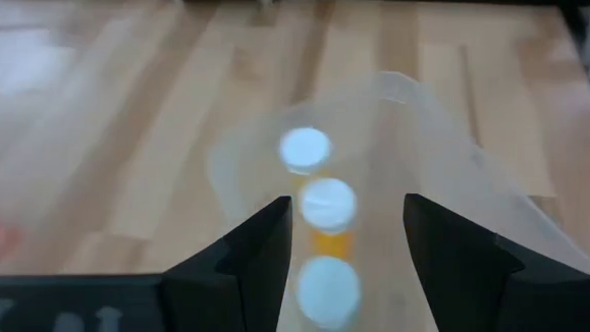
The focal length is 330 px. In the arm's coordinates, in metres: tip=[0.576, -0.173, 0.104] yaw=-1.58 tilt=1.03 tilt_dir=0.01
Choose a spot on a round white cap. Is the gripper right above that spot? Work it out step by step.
Round white cap: at (327, 196)
Spot straight below the gripper: (341, 254)
Error right in the image ≈ -0.005 m
Error up in the image ≈ 0.027 m
Image right, in the arm's axes = (cos(yaw), sin(yaw)) = (cos(-1.58), sin(-1.58)) = (-0.009, -1.000)
Image up, in the arm's axes = (-sin(yaw), cos(yaw)) = (1.000, -0.009)
Move = error right · image right + error up · image up = -0.005 · (-0.009, -1.000) + 0.027 · (1.000, -0.009) = (0.027, 0.005) m
New position = tip + move = (0.576, -0.173) + (0.027, 0.005) = (0.603, -0.168) m
Distance to move = √(0.027² + 0.005²) = 0.027 m
Lined up (within 0.02 m)? 0.027 ≥ 0.02, so no
